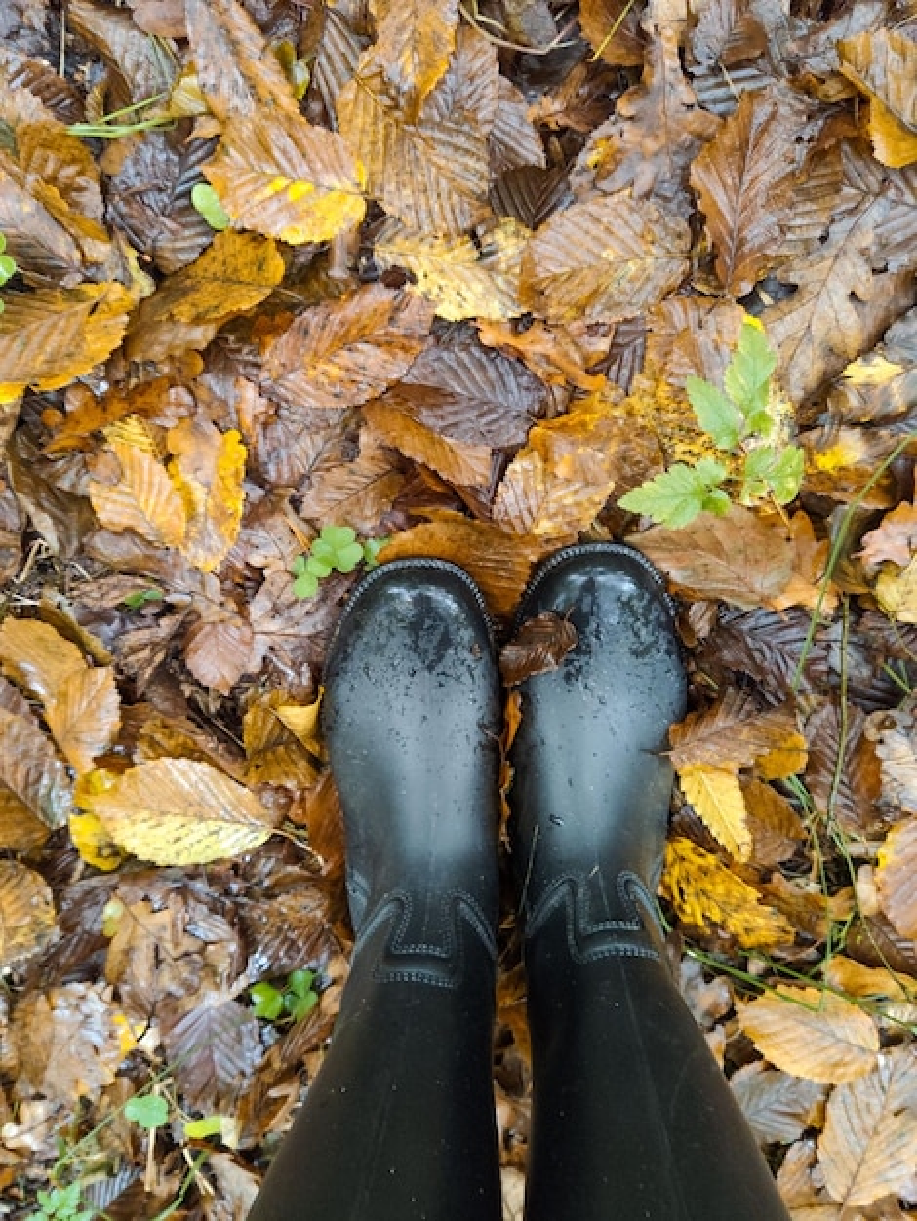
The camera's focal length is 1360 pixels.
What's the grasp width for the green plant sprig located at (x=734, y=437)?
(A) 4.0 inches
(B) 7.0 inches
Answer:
(A) 4.0 inches
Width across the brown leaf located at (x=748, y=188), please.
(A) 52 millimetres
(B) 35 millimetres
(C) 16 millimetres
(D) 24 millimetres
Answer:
(A) 52 millimetres
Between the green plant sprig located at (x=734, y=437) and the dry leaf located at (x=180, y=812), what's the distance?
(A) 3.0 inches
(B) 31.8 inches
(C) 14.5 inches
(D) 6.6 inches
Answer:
(C) 14.5 inches
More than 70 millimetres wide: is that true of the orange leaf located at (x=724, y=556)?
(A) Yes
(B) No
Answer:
(B) No
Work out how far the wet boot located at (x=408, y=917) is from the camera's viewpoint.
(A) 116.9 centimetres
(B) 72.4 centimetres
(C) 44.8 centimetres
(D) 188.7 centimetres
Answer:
(B) 72.4 centimetres
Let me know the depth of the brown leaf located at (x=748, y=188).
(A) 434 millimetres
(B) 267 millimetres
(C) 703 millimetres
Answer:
(C) 703 millimetres
